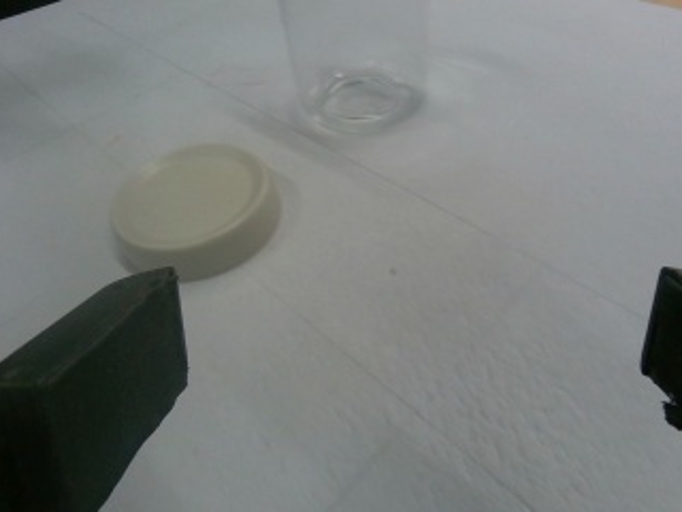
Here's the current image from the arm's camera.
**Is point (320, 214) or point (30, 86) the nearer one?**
point (320, 214)

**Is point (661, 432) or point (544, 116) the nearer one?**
point (661, 432)

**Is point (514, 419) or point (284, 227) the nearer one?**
point (514, 419)

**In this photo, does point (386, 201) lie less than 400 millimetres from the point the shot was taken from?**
Yes.

